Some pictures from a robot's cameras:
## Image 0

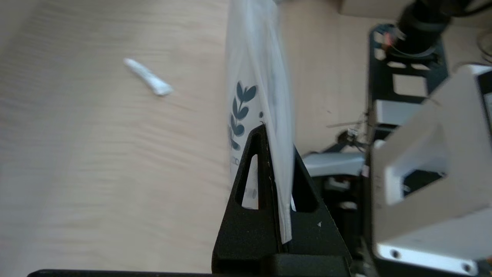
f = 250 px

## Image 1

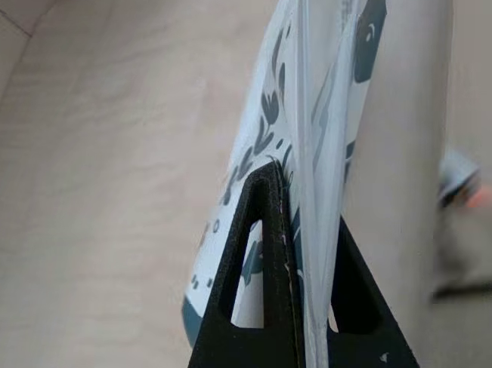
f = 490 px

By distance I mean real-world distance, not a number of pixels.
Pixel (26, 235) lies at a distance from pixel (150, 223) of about 107 millimetres.
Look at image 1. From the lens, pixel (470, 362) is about 843 millimetres away.
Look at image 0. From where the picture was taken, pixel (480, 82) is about 220 millimetres away.
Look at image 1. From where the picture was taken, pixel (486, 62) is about 1079 millimetres away.
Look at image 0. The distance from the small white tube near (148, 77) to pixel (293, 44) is 1220 millimetres.
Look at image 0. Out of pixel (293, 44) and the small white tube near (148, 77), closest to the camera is the small white tube near (148, 77).
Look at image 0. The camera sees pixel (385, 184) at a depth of 390 millimetres.
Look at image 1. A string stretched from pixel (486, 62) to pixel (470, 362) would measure 631 millimetres.
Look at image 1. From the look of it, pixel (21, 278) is 320 millimetres from the camera.
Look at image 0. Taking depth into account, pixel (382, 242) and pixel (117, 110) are 409 millimetres apart.
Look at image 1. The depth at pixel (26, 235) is 337 millimetres.
